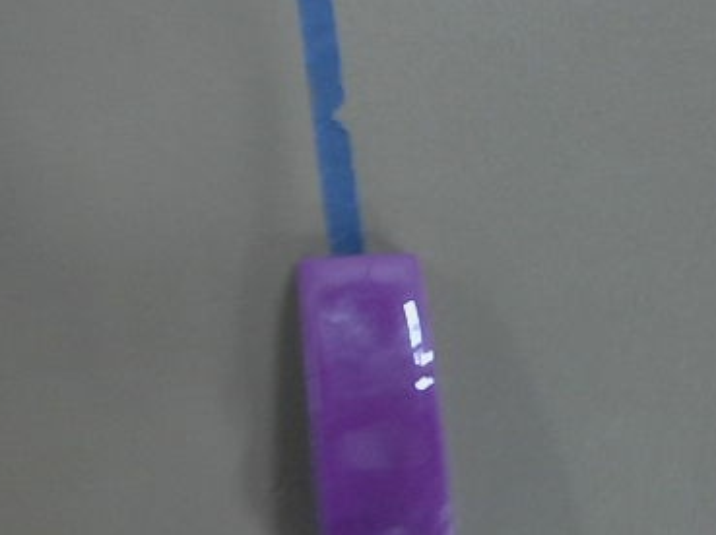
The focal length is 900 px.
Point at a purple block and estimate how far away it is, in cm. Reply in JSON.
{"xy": [377, 439], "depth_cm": 21.7}
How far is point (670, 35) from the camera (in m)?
0.258
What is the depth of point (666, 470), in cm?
25.0
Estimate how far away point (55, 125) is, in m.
0.248
